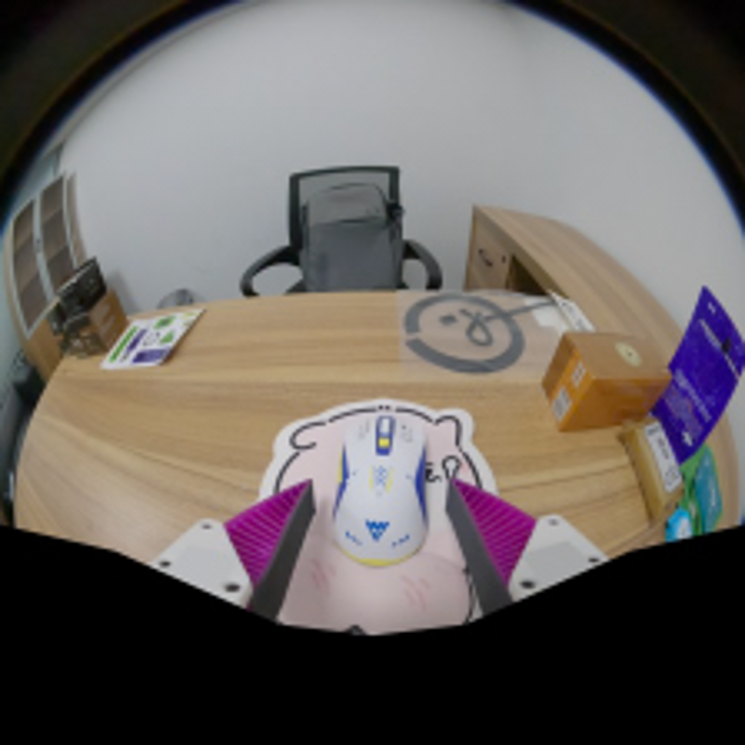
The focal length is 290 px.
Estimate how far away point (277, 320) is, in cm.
39.3
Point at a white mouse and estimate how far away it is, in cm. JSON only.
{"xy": [380, 497], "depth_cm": 17.1}
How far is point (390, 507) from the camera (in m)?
0.168
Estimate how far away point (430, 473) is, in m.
0.222
